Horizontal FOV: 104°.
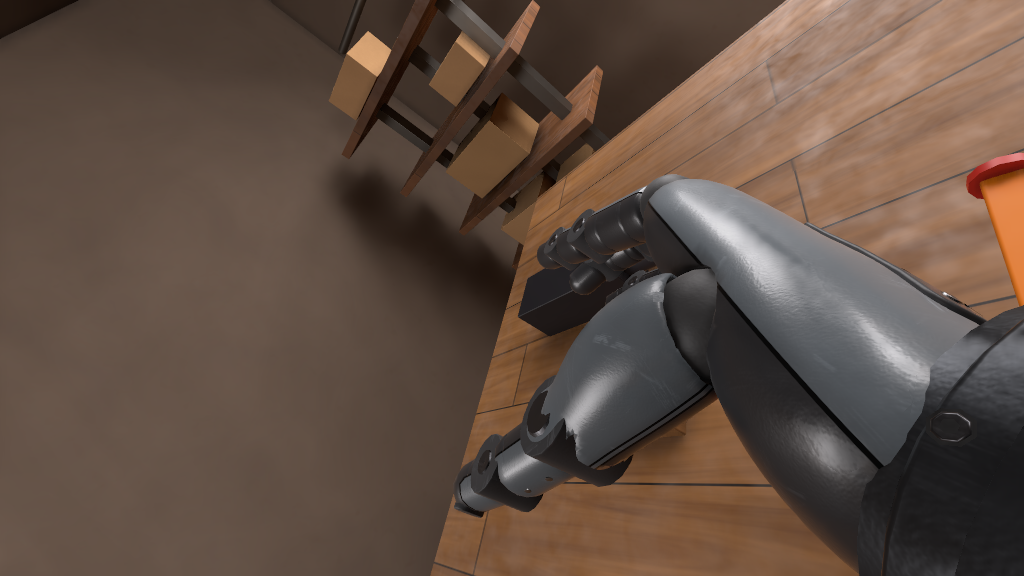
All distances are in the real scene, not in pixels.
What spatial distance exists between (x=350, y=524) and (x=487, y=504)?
5.642 ft

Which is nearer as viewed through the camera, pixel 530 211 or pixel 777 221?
pixel 777 221

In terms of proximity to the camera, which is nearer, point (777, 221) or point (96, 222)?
point (777, 221)

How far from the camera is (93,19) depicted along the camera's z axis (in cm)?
159.5

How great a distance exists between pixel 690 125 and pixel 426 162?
1.147 meters

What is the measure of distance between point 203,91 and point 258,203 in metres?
0.552

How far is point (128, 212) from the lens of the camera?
144.9cm

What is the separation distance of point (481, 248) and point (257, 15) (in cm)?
162.2

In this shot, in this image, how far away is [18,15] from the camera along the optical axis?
1.415 m

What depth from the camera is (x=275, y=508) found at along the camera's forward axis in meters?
1.407

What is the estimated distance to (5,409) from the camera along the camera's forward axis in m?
1.130

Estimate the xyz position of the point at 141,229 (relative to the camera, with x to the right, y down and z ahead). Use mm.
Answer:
(-1330, -210, 1454)

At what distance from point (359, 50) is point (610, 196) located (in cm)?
119.4

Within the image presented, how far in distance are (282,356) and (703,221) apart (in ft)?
5.846

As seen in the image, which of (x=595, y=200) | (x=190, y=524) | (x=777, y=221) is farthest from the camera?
(x=190, y=524)

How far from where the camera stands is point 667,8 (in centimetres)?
174.0

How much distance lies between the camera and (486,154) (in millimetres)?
1638

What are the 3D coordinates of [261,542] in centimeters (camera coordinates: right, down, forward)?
(-83.7, 85.1, 135.4)

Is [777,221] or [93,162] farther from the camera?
[93,162]

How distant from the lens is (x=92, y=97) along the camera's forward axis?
150.4 centimetres

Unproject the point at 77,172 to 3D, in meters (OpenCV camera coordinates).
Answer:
(-1.505, -0.400, 1.402)

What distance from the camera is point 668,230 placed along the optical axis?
4.04 inches

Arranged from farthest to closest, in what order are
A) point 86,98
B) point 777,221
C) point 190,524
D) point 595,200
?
1. point 86,98
2. point 190,524
3. point 595,200
4. point 777,221
